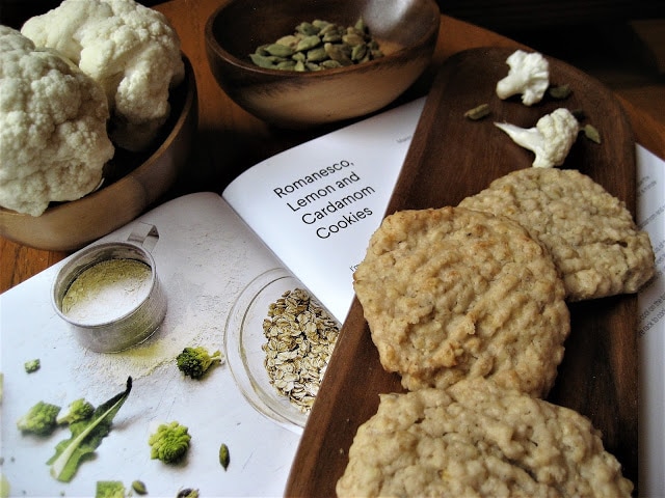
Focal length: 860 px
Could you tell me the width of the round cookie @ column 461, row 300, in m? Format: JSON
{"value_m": 0.070}
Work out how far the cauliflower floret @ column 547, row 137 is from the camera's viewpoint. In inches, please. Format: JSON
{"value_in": 15.2}
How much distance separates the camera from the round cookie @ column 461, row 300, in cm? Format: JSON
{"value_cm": 32.4}
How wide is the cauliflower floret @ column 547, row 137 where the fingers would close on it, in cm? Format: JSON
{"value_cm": 2.9}
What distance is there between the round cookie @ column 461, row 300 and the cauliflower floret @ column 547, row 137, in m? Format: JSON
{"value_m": 0.105}
